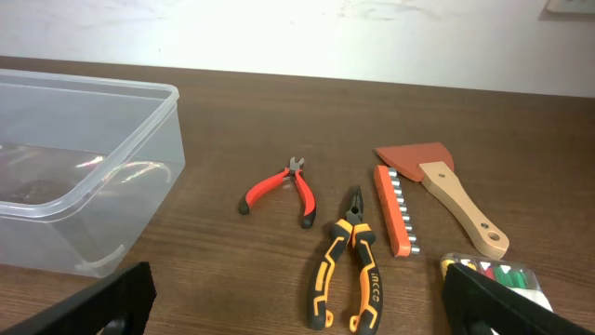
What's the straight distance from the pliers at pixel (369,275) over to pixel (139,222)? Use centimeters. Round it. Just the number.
22

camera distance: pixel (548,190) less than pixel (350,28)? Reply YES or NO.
YES.

